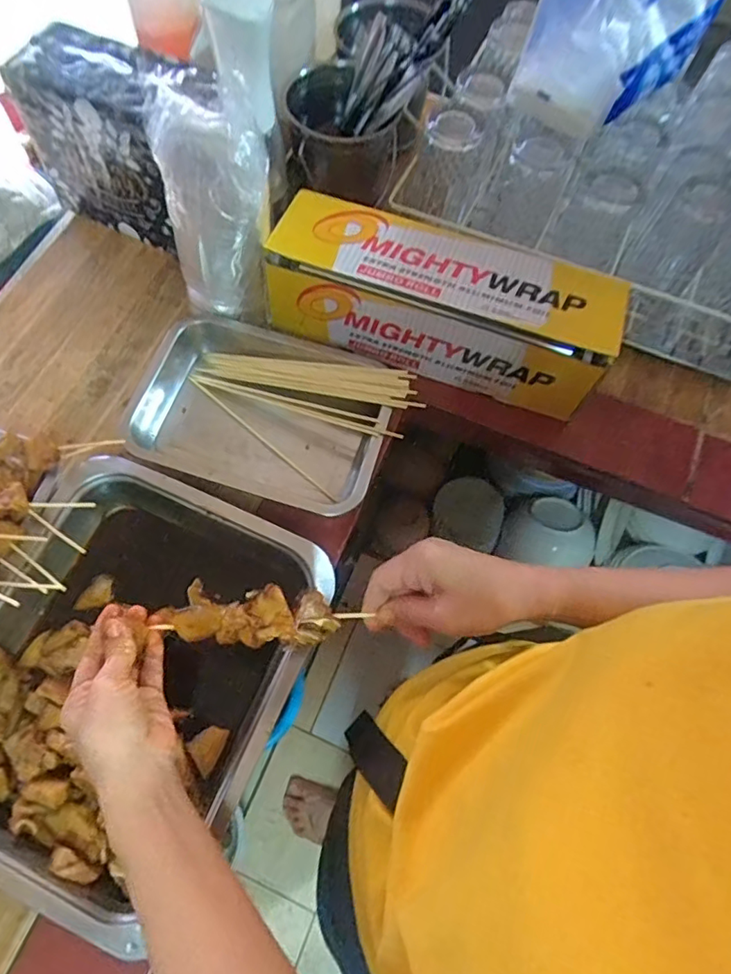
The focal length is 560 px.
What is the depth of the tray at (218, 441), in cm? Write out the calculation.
Edges: (141, 380), (381, 452)
Real size ≈ 27.1 cm
Size in pixels = √((381 - 141)² + (452 - 380)²) = 251 px
Distance from the camera = focal length × real size / size in pixels = 560 × 27.1 / 251 = 60.5 cm
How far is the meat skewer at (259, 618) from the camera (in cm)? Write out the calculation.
Edges: (154, 612), (370, 620)
Real size ≈ 16.7 cm
Size in pixels = √((370 - 154)² + (620 - 612)²) = 216 px
Distance from the camera = focal length × real size / size in pixels = 560 × 16.7 / 216 = 43.3 cm
